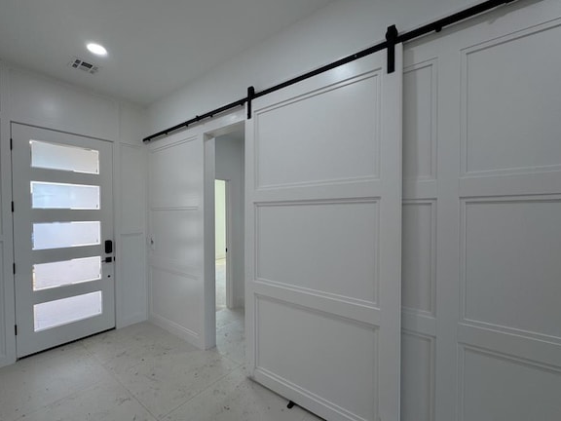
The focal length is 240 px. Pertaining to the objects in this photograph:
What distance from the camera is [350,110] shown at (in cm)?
158

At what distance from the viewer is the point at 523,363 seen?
114 cm

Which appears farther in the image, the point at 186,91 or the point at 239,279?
the point at 239,279

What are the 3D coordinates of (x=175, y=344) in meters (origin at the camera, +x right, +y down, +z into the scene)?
(-1.20, 1.54, 2.65)

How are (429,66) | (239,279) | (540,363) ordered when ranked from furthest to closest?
(239,279) > (429,66) > (540,363)

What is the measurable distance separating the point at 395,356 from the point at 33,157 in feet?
12.2

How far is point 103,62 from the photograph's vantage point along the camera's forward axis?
7.76ft

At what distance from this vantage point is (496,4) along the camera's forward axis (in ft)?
3.91

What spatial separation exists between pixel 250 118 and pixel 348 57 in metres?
0.88

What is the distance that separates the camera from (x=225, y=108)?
2295 millimetres

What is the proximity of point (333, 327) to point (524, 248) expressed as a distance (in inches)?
44.9

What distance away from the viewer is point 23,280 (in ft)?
7.80

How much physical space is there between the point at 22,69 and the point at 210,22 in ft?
6.97

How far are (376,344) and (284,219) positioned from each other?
104 centimetres

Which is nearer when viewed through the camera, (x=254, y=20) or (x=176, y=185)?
(x=254, y=20)

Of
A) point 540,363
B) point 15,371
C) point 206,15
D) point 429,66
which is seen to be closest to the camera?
point 540,363

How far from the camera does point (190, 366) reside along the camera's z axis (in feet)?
7.39

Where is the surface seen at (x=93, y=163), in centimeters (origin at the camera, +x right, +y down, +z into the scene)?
(-229, -57, 290)

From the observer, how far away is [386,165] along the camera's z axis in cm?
142

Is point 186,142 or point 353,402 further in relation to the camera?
point 186,142

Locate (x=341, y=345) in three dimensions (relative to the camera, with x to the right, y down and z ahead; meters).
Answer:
(0.42, 0.93, 1.60)

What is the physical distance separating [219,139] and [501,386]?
3.92 metres

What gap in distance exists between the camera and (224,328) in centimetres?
311
